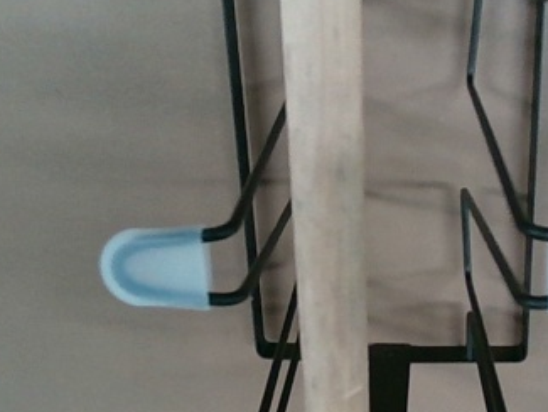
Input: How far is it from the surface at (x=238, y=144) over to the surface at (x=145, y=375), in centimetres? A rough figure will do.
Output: 14 cm.
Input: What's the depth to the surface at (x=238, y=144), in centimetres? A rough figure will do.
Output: 31 cm.
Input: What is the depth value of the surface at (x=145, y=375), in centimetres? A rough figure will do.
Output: 36 cm.
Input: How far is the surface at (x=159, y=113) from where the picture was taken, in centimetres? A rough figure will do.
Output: 31 cm.
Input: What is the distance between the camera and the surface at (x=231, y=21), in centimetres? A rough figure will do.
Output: 29 cm.
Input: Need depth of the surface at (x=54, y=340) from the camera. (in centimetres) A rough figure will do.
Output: 37 cm.
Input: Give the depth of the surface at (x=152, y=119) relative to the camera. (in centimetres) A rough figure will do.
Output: 31 cm.
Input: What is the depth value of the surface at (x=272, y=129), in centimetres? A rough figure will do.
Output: 30 cm.
